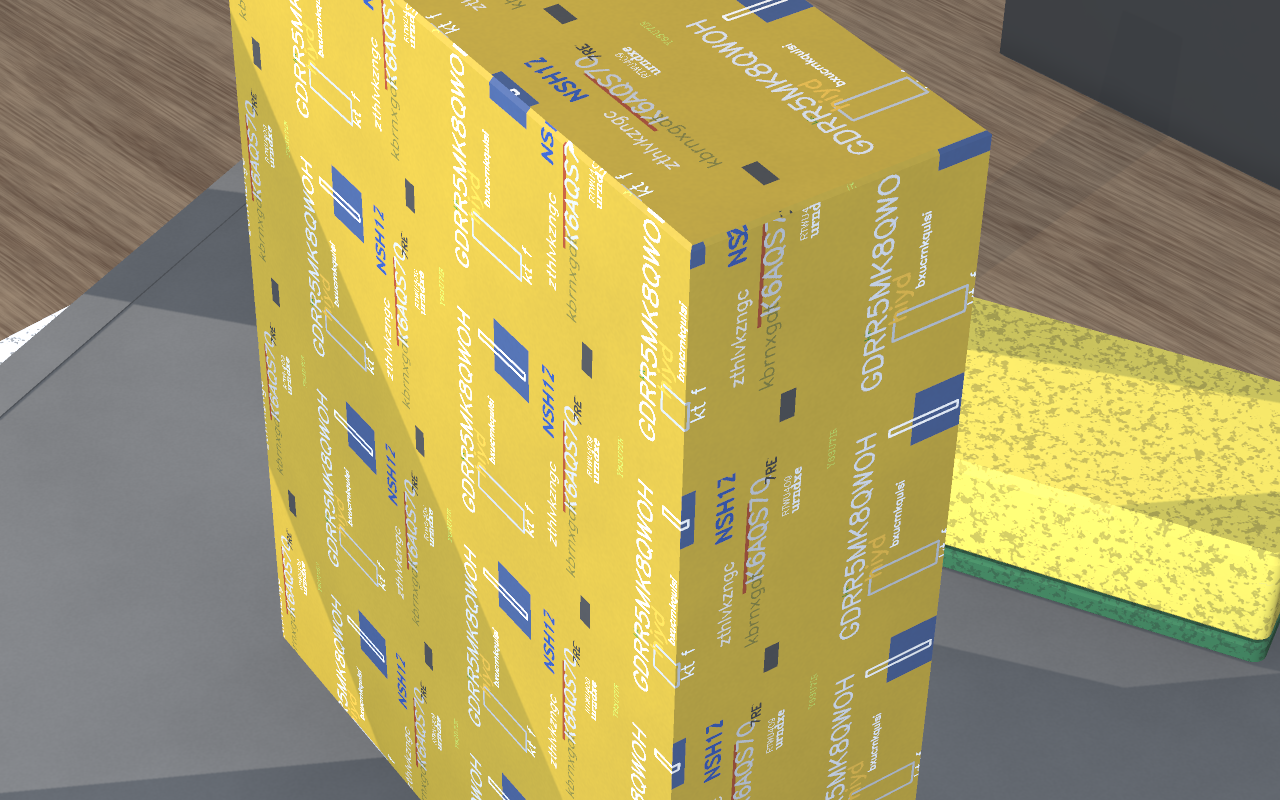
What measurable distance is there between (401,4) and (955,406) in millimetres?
115

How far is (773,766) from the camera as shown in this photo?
504 mm

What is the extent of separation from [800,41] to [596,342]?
6.1 centimetres

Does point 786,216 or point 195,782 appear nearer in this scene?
point 786,216

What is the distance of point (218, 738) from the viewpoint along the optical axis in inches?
24.07

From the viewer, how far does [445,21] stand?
46.5cm

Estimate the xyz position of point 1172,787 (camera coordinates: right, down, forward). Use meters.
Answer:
(0.115, 0.083, 0.605)

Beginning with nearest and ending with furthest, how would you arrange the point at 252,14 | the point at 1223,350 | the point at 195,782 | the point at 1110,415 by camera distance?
the point at 252,14, the point at 195,782, the point at 1110,415, the point at 1223,350

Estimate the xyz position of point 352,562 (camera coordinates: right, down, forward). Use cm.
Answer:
(-5.9, 3.4, 58.2)

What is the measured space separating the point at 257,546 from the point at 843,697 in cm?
20.1

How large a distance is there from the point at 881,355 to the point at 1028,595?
0.208 m

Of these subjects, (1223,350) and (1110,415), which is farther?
(1223,350)

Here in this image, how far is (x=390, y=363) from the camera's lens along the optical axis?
1.731 feet

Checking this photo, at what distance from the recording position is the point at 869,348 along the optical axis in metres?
0.455

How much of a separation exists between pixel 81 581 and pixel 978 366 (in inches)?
8.49

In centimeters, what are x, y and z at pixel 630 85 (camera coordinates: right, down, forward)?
(-0.2, -5.0, 45.1)

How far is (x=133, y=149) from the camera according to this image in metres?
2.992

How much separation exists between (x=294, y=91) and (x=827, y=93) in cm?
11.8

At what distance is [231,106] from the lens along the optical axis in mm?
3061

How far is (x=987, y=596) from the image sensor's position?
2.137 ft

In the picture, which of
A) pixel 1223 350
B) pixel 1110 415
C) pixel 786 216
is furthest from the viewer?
pixel 1223 350

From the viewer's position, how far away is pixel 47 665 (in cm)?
62.8
